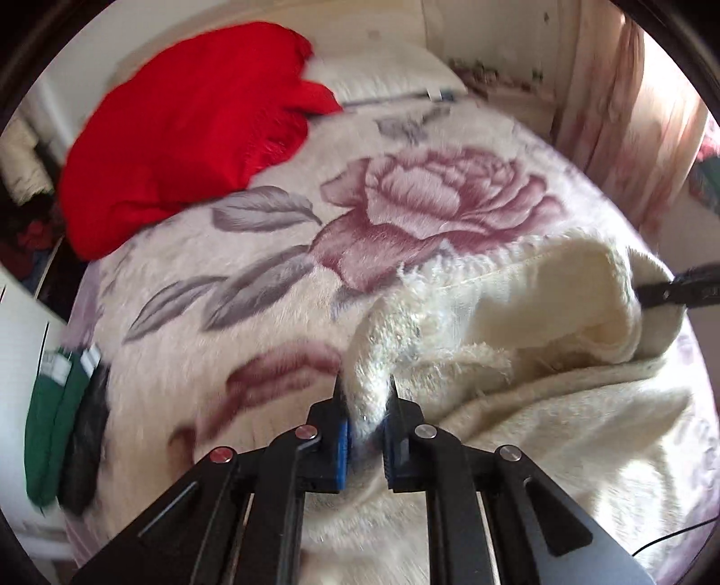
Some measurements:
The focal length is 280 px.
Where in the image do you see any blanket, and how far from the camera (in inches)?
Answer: [270, 359], 12.9 in
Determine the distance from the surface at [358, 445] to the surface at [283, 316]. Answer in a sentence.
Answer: Measured point to point, the surface at [358, 445] and the surface at [283, 316] are 11.7 in apart.
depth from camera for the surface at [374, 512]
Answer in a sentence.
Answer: From the viewpoint of this photo, the surface at [374, 512] is 7.8 in away.
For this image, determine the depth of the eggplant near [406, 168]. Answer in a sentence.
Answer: I don't see an eggplant.
